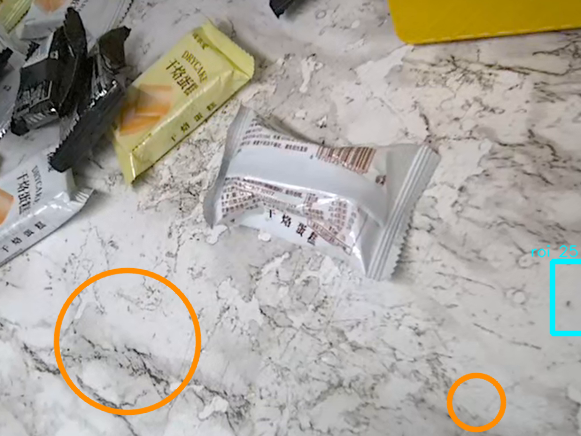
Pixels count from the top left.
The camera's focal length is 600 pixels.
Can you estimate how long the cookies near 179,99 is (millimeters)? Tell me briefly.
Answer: My estimate is 79mm.
